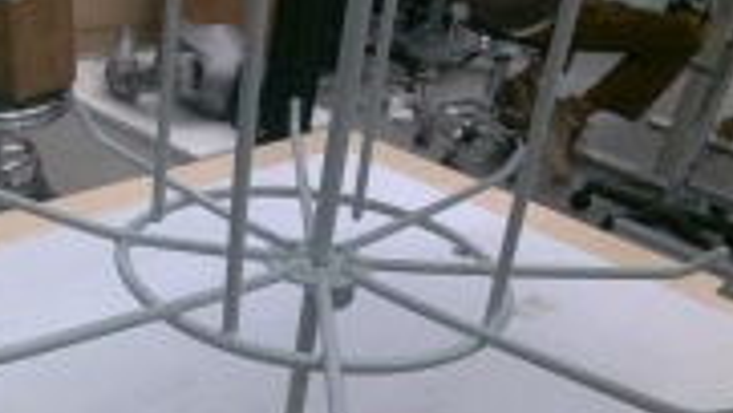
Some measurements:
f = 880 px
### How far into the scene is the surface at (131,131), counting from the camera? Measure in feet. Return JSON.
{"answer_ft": 8.7}

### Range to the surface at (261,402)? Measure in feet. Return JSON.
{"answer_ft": 1.7}

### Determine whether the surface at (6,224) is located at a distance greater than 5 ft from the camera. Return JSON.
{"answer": false}

